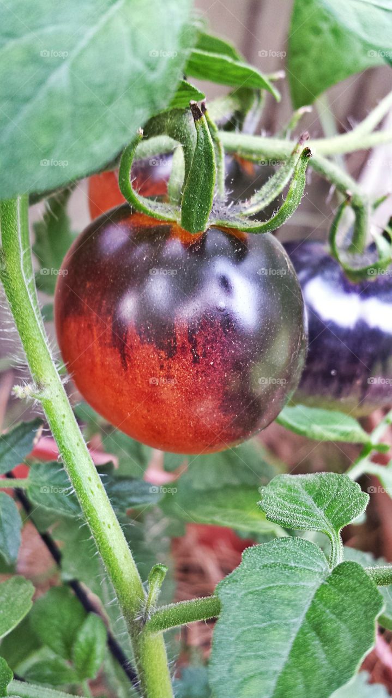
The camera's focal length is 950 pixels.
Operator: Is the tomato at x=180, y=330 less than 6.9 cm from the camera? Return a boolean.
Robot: false
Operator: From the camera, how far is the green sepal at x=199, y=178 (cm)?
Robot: 15.6 cm
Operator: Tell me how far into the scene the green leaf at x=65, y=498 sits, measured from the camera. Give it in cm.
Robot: 17.7 cm
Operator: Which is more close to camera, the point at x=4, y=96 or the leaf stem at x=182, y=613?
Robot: the point at x=4, y=96
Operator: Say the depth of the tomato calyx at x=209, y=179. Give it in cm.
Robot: 15.5 cm
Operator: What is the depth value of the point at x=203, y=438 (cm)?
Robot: 16.8 cm
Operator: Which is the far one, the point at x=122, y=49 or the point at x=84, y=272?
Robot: the point at x=84, y=272
